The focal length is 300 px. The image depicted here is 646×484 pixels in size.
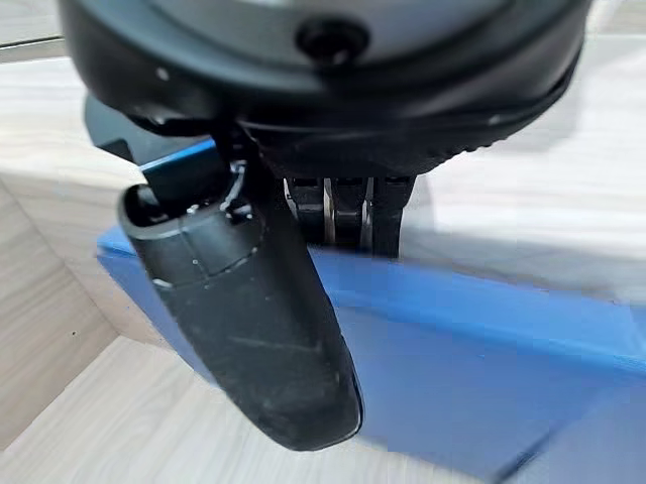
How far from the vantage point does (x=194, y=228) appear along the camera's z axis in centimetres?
5.1

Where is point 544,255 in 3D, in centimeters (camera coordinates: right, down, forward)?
(9.7, 0.2, 13.4)

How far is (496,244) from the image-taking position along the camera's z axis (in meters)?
0.137

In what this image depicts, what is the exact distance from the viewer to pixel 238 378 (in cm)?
6.5

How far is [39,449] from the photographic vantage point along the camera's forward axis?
1.059 feet

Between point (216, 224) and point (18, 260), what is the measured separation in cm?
39.5

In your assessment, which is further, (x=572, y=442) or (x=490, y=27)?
(x=572, y=442)

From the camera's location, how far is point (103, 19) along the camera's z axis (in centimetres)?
3.7

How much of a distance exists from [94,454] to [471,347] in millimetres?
389

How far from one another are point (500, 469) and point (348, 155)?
232mm

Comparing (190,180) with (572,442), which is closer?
(190,180)

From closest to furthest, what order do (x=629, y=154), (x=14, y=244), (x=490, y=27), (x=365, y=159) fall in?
(x=490, y=27), (x=365, y=159), (x=629, y=154), (x=14, y=244)

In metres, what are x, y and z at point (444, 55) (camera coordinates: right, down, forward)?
(0.017, -0.026, 0.042)

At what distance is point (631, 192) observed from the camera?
0.111m

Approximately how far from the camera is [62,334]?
37.0 centimetres

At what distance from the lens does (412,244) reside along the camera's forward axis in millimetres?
150

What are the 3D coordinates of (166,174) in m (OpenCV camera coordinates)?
(-0.028, -0.014, 0.055)

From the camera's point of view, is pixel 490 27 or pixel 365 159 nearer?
pixel 490 27

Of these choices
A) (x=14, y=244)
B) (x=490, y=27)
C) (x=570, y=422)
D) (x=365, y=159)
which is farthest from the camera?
(x=14, y=244)

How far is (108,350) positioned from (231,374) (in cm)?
45.3

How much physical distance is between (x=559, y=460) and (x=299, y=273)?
7.64 inches

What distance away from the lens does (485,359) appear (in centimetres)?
12.5
